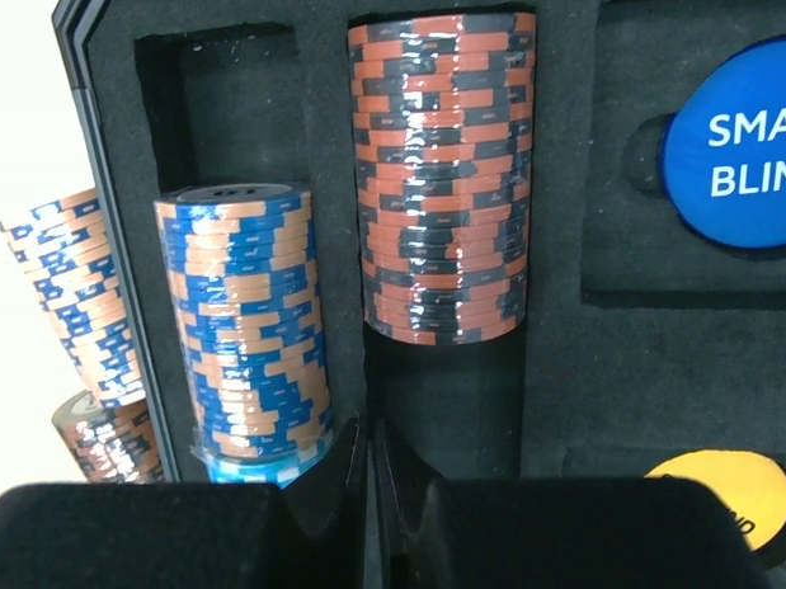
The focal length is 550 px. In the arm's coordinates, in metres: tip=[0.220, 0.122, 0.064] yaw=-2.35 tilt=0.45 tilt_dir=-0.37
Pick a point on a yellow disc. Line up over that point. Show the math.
Yellow disc: at (740, 475)
Spot straight below the gripper: (381, 395)
Offset right in the picture ~ 0.106 m
Offset up in the picture ~ -0.022 m
Picture right, in the arm's axes = (cos(yaw), sin(yaw)) = (cos(-2.35), sin(-2.35)) = (-0.703, -0.711)
Picture up, in the arm's axes = (-sin(yaw), cos(yaw)) = (0.711, -0.703)
Move = offset right * picture right + offset up * picture up = 0.106 * (-0.703, -0.711) + (-0.022) * (0.711, -0.703) = (-0.090, -0.060) m
New position = tip + move = (0.220, 0.122) + (-0.090, -0.060) = (0.130, 0.062) m
Length of the move = sqrt((-0.090)**2 + (-0.060)**2) = 0.108 m
Already lined up (within 0.02 m)? 0.108 >= 0.02, so no
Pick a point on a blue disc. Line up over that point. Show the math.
Blue disc: at (775, 150)
Spot straight below the gripper: (381, 395)
Offset right in the picture ~ 0.094 m
Offset up in the picture ~ 0.072 m
Picture right, in the arm's axes = (cos(yaw), sin(yaw)) = (cos(-2.35), sin(-2.35)) = (-0.703, -0.711)
Picture up, in the arm's axes = (-sin(yaw), cos(yaw)) = (0.711, -0.703)
Move = offset right * picture right + offset up * picture up = 0.094 * (-0.703, -0.711) + 0.072 * (0.711, -0.703) = (-0.015, -0.117) m
New position = tip + move = (0.220, 0.122) + (-0.015, -0.117) = (0.205, 0.005) m
Length of the move = sqrt((-0.015)**2 + (-0.117)**2) = 0.118 m
Already lined up (within 0.02 m)? 0.118 >= 0.02, so no
